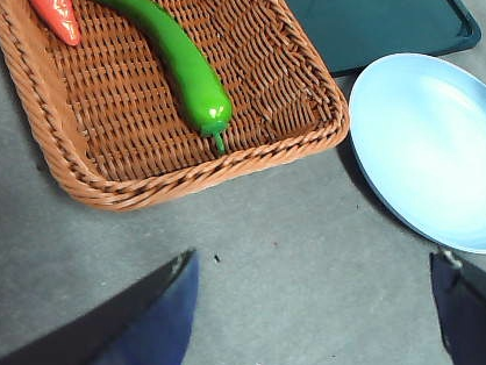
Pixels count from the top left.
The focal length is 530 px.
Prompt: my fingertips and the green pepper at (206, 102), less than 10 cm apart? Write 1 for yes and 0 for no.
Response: 0

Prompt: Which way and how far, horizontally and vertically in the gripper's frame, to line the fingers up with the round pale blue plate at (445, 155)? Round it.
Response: The gripper should go 12 cm to the right and 9 cm down.

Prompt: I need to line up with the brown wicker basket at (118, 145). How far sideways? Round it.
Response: 13 cm to the left, more or less.

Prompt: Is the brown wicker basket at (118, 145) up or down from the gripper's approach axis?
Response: To aim directly at the brown wicker basket at (118, 145), the end effector must shift, in its own frame, down.

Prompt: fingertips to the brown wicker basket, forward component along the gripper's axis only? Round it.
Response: Around 22 cm to go.

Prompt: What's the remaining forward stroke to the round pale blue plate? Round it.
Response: 34 cm along the approach axis.

